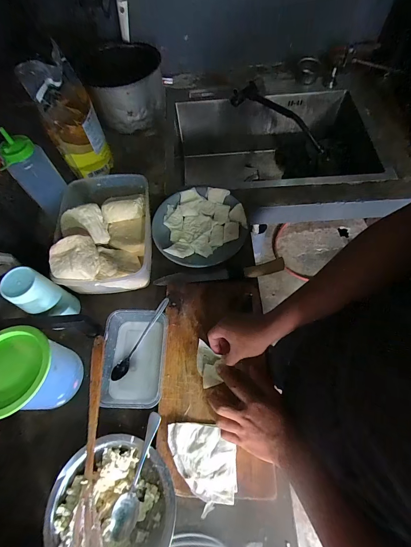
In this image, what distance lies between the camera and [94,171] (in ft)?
2.359

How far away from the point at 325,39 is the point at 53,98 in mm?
903

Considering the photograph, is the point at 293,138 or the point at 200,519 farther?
the point at 293,138

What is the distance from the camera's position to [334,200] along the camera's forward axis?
27.54 inches

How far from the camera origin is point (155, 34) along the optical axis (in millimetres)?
878

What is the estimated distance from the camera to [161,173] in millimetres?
752

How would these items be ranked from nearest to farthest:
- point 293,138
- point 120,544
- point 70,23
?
point 120,544 → point 70,23 → point 293,138

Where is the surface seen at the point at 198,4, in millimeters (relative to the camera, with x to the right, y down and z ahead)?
(-20, -726, 756)

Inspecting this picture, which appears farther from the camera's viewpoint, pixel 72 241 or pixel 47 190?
pixel 47 190

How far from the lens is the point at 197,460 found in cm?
44.8

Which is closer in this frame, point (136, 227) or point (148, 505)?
point (148, 505)

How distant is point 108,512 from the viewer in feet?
1.398

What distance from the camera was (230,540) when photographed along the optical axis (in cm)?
42.3

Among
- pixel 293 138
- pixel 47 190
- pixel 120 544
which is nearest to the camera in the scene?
pixel 120 544

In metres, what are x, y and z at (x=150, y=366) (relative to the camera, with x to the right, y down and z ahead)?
(-0.107, 0.180, 0.544)

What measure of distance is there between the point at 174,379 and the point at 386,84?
1060mm

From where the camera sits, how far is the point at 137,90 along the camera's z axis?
0.728 meters

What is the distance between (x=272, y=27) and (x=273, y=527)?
4.029ft

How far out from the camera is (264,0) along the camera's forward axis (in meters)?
0.752

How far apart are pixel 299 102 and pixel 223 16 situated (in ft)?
1.085

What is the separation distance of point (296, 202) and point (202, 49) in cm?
65.1

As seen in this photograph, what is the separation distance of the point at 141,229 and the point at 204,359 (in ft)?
1.029

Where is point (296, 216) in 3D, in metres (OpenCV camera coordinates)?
(0.236, -0.150, 0.734)
